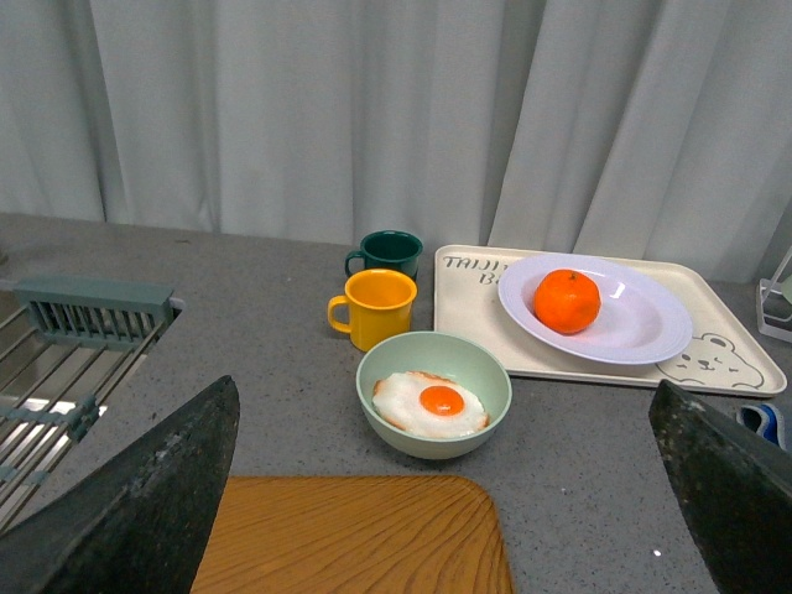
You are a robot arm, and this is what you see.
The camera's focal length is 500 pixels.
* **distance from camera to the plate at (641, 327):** 60.7 centimetres
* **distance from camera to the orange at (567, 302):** 55.2 centimetres
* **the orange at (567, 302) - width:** 7.2 centimetres
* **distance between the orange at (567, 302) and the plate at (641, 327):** 12.8 centimetres
